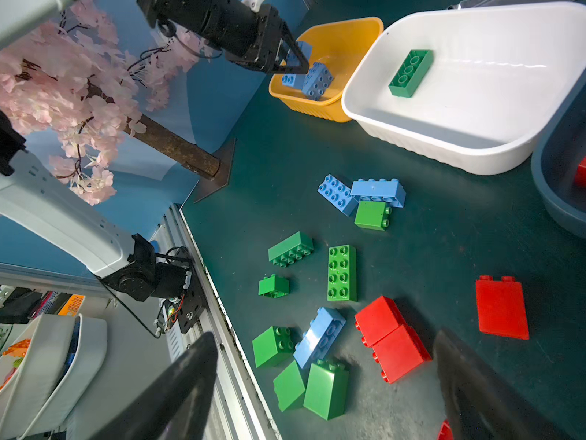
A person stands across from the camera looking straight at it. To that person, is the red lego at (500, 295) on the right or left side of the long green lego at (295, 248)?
Left
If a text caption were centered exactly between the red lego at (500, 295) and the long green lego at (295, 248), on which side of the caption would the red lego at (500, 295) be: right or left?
Right
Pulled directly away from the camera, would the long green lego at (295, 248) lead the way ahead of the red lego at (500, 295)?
Yes
